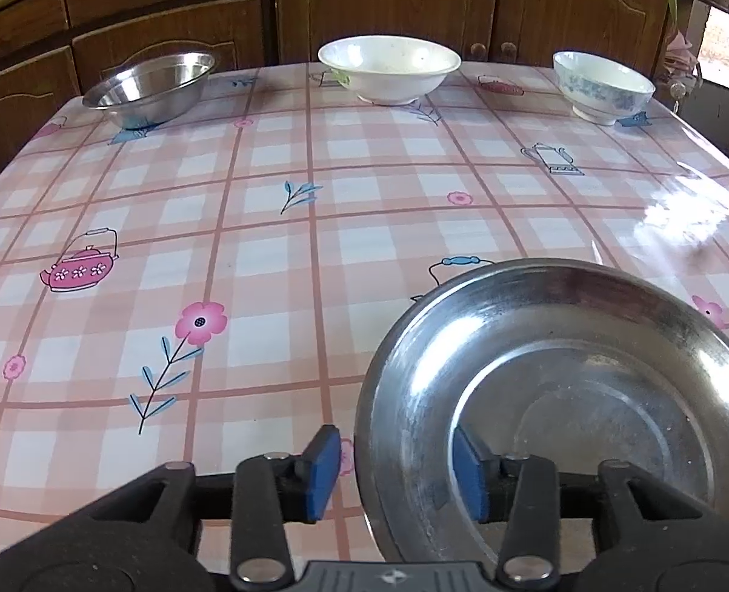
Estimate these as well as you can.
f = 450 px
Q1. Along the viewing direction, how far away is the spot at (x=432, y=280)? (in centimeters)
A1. 26.3 centimeters.

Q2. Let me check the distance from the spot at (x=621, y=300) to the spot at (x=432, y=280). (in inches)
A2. 4.3 inches.

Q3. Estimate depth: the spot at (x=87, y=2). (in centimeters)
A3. 55.7 centimeters.

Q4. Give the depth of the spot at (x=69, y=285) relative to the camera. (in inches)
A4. 10.5 inches.

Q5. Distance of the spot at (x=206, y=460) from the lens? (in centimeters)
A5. 18.5 centimeters.

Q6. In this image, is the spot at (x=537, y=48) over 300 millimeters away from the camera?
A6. Yes.

